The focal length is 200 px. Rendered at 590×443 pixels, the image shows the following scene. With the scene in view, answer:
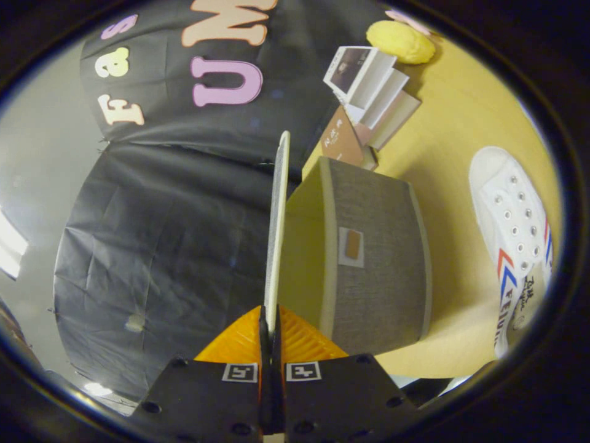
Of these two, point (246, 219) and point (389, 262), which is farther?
point (246, 219)

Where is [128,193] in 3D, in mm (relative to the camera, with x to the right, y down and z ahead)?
(-892, -190, 813)

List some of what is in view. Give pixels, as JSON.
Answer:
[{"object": "thin box lid", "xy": [277, 227]}]

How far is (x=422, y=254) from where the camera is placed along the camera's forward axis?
0.231 m

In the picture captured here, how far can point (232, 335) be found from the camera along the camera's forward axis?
94 millimetres

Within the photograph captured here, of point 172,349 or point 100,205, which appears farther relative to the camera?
point 100,205

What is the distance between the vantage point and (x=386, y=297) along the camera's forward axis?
17.9 cm

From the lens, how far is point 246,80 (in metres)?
0.604

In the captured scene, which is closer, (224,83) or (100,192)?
(224,83)

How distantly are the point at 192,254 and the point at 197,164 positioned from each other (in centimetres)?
54.2

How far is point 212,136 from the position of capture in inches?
35.48

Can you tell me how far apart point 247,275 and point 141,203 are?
0.699m

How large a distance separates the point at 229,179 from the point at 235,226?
294mm

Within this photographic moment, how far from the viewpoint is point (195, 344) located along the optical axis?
0.658 meters

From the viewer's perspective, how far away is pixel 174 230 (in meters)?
0.827

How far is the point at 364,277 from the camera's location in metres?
0.179

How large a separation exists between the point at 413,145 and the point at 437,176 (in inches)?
3.59

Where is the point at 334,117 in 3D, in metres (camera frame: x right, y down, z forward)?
(0.134, -0.378, 0.559)
